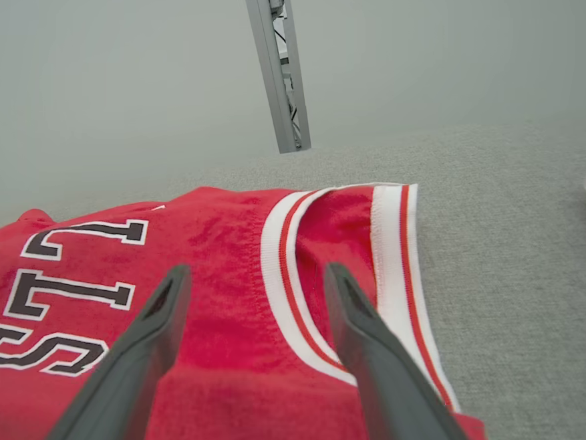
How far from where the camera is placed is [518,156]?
0.938 feet

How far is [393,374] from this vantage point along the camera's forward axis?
6.7 cm

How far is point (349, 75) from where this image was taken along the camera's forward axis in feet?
2.01

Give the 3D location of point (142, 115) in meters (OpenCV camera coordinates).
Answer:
(-0.302, -0.211, 0.645)

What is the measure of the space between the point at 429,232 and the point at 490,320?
7.0 centimetres

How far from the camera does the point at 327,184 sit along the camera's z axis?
0.961ft

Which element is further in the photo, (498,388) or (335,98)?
(335,98)

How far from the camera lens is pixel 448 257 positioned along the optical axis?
197mm

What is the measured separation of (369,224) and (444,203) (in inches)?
3.54

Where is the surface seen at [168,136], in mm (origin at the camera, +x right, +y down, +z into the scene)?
(-259, -174, 669)

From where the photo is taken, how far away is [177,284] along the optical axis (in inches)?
3.54

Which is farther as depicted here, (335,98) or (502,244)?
(335,98)

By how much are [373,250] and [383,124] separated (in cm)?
53.4

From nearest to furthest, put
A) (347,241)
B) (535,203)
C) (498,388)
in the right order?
(498,388)
(347,241)
(535,203)

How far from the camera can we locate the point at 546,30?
56.3 cm

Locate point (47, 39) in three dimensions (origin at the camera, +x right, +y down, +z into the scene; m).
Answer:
(-0.450, -0.333, 0.567)

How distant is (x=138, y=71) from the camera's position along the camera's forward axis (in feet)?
1.98

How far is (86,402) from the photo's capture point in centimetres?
5.5

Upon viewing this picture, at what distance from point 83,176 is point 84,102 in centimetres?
17.8

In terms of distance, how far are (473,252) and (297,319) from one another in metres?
0.11

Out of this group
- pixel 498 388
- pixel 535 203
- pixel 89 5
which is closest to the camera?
pixel 498 388

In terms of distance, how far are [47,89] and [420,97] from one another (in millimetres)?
716

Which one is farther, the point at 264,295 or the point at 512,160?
the point at 512,160
